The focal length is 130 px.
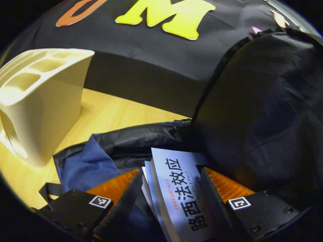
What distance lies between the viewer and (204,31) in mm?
328

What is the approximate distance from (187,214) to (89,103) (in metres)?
0.389

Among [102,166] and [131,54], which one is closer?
[102,166]

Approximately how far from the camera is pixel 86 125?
0.254 metres

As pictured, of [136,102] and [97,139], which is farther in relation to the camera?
[136,102]

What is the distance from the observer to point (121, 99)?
1.444 feet

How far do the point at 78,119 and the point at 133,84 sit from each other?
0.837 feet

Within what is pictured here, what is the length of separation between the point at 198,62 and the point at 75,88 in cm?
40.7

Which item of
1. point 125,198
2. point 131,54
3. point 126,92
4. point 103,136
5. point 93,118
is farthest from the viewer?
point 126,92

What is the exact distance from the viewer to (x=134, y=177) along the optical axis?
11.0cm

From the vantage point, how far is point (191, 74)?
419mm

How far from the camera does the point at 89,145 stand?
0.154m

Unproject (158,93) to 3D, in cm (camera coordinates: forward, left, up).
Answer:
(46.9, 1.4, 12.2)

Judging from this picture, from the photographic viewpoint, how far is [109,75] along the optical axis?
406 millimetres

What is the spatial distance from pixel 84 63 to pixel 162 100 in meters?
0.351

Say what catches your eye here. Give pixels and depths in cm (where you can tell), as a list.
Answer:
- pale book (182, 192)
- wooden table (106, 112): 33.3 cm
- cream bookshelf (41, 93)
- navy schoolbag (84, 170): 13.0 cm

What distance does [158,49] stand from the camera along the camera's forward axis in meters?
0.373

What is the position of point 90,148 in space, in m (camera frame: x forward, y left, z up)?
(0.151, 0.103, -0.044)
